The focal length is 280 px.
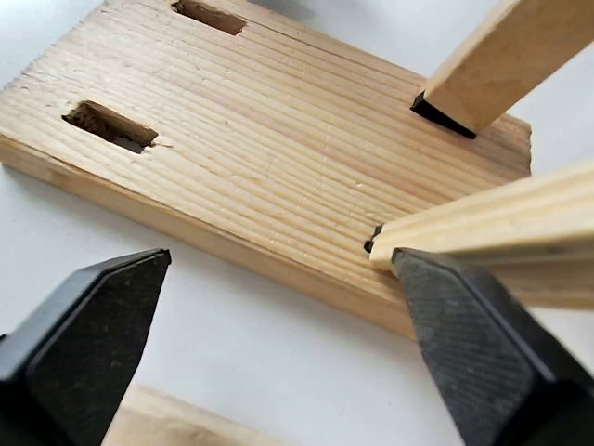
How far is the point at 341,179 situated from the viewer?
5.29 inches

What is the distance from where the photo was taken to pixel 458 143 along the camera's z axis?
0.515 feet

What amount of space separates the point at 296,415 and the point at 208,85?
15.7 centimetres

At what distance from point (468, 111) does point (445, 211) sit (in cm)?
8.9

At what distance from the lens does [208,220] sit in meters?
0.11

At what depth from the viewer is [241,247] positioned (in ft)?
0.38

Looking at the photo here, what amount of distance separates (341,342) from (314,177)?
3.00 inches

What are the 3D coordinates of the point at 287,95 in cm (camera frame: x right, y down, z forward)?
(-0.3, -7.6, 14.9)

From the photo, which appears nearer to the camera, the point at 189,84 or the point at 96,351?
the point at 96,351

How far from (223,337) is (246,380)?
0.02 meters

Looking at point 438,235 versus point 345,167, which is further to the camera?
point 345,167

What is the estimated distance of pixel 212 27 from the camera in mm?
172

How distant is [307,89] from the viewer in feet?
0.50

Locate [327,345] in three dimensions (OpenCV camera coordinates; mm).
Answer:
(15, 47, 125)

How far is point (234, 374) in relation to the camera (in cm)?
11.5

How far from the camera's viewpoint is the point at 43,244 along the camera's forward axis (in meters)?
0.12

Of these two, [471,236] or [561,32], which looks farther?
[561,32]

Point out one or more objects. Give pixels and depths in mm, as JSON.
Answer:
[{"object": "leaning leg", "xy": [501, 233], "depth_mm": 76}]
